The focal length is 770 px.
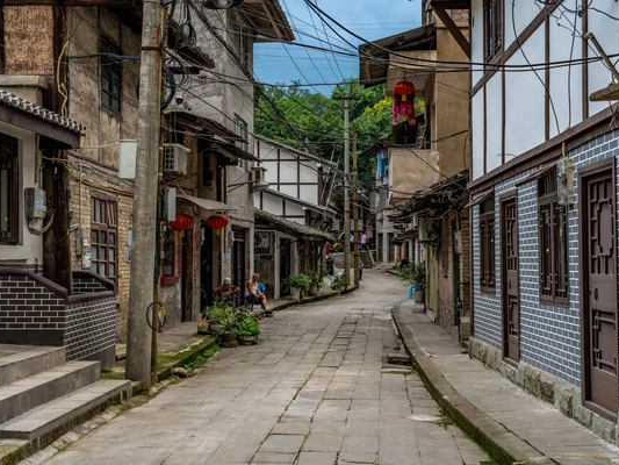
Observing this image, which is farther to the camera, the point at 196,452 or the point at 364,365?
the point at 364,365

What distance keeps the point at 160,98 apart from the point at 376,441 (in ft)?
18.8

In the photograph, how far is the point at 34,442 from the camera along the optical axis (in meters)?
6.77

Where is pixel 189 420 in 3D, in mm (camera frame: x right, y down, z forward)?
(-1324, 2076, 8530)

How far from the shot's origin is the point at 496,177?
11.8 meters

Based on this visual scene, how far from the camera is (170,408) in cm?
940

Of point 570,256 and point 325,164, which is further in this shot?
point 325,164

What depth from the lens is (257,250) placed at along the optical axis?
106 feet

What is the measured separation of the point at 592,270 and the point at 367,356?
799cm

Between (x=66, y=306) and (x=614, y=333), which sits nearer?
(x=614, y=333)

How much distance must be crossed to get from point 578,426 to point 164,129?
6.64 m

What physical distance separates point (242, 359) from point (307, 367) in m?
1.75

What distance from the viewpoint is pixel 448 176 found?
18.9 meters

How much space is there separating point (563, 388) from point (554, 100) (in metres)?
3.20

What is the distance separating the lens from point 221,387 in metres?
11.1

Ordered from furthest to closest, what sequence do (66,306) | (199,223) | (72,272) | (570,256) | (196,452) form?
(199,223)
(72,272)
(66,306)
(570,256)
(196,452)

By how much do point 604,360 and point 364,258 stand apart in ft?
192

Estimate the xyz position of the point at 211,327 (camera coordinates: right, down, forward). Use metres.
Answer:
(-2.10, 2.04, 16.61)

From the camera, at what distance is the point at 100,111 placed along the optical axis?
43.4 ft

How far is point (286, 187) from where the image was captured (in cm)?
4152

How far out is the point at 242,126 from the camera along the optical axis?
994 inches

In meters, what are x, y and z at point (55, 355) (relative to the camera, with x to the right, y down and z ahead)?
(-3.05, 1.47, 9.22)

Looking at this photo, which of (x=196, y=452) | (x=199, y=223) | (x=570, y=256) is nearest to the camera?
(x=196, y=452)
